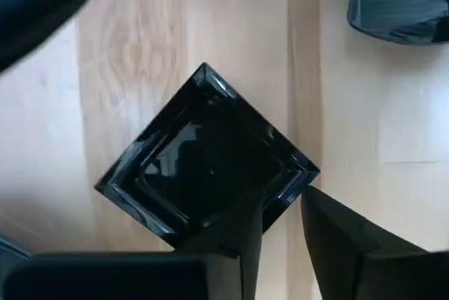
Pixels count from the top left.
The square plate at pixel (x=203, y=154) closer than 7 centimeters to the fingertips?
yes
